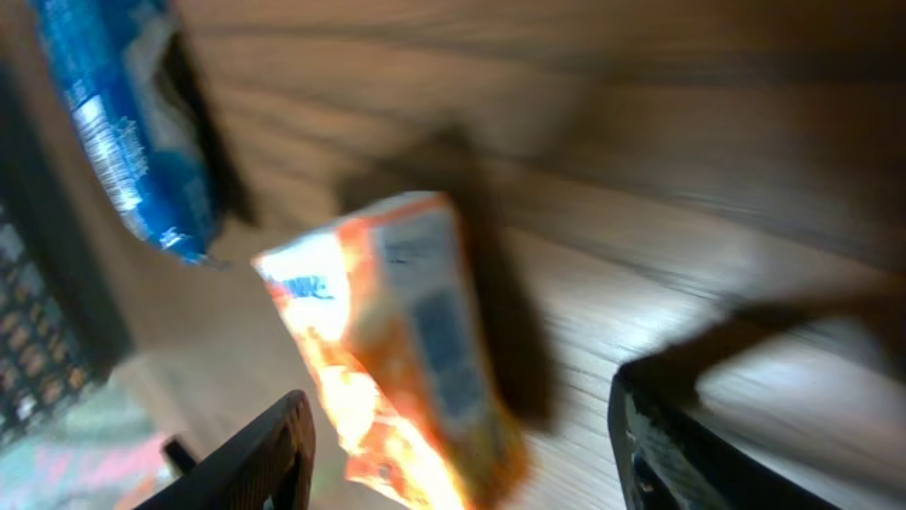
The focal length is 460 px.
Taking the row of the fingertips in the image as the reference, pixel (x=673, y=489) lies below it.
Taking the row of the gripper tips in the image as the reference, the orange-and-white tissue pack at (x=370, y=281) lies above it.
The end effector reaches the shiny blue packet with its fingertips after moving 4 inches left, 3 inches up and 3 inches forward.
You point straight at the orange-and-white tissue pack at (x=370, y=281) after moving 1 inch left and 1 inch up.
